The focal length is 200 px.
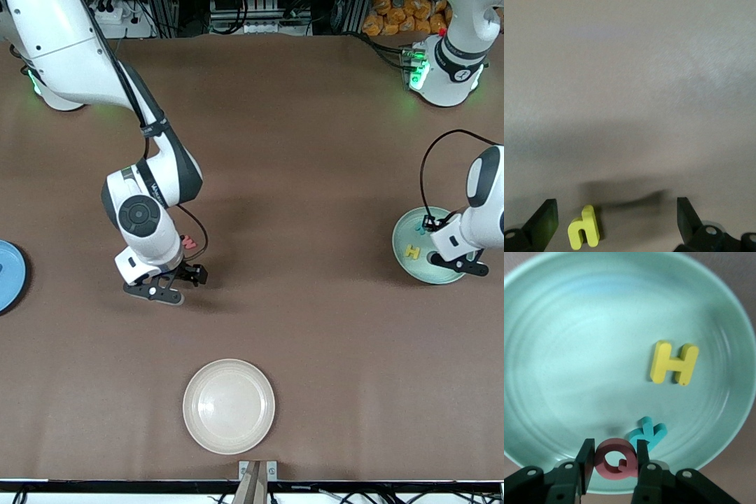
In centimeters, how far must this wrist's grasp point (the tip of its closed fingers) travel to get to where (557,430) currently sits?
5.8

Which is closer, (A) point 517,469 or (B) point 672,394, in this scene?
(B) point 672,394

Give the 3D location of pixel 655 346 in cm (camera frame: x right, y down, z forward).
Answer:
(1.9, -2.3, 15.1)

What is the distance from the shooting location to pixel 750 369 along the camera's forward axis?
0.455ft

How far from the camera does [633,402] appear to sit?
172mm

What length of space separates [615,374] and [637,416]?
45 millimetres

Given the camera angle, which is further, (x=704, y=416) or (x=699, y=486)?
(x=704, y=416)

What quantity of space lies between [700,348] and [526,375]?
5.24 inches

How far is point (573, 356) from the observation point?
0.494 ft

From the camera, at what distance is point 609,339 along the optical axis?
0.147m

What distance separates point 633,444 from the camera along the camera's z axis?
184mm

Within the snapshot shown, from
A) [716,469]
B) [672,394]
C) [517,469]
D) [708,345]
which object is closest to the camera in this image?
[708,345]

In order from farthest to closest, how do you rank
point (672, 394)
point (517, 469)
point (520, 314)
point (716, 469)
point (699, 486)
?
point (716, 469), point (517, 469), point (672, 394), point (520, 314), point (699, 486)

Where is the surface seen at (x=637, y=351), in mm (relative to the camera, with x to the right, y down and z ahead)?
(6, -20, 152)

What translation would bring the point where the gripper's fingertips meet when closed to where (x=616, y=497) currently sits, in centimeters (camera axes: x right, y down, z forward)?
(-0.4, 7.7, 7.4)

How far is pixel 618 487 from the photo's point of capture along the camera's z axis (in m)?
0.191

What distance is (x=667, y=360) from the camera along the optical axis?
0.482 feet

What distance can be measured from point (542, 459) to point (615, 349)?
118 millimetres

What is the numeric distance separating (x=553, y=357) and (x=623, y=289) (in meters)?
0.069

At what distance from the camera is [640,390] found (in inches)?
6.59

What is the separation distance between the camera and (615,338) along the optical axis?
0.480 feet

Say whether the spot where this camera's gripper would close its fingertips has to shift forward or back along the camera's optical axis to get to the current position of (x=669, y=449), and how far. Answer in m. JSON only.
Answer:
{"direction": "forward", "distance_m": 0.030}

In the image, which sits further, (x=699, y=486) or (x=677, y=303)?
(x=677, y=303)

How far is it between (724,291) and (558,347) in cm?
11.2

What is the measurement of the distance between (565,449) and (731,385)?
154 mm

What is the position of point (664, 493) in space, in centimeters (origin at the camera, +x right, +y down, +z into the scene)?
(1.8, 6.1, 10.6)

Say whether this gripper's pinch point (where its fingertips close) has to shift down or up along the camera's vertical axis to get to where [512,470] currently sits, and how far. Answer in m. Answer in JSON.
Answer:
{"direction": "down", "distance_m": 0.031}
